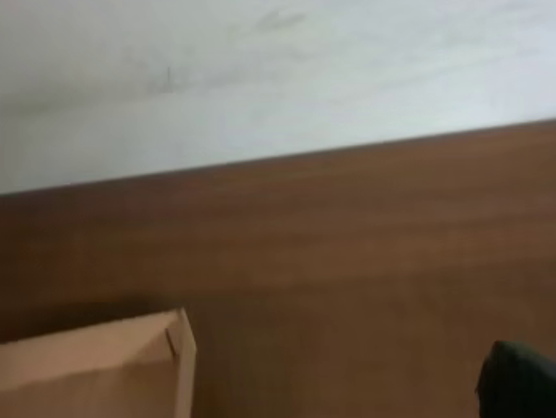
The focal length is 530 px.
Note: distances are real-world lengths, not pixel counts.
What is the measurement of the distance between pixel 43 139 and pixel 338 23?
329 mm

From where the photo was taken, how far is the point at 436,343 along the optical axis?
0.445 meters

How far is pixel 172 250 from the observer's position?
537mm

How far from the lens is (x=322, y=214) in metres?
0.532

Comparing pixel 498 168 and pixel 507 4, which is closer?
pixel 507 4

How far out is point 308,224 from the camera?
1.734 ft

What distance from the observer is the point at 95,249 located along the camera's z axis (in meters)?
0.555

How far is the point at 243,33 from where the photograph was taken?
0.444 metres

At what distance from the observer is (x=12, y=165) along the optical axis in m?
0.576

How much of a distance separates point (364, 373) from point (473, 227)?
167 mm

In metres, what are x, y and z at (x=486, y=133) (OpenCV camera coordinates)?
(0.210, -0.078, 0.554)

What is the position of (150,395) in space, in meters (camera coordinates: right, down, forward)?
(-0.110, 0.160, 0.454)

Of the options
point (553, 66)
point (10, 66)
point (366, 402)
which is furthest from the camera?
point (553, 66)

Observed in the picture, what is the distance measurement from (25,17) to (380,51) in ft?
1.005

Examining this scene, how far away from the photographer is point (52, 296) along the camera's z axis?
0.530 m

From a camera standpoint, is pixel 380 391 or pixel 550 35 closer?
pixel 380 391

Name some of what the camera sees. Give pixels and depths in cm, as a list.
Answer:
- plain tan cardboard container (88, 391): 45.5 cm

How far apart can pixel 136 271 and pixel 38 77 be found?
21.2 centimetres
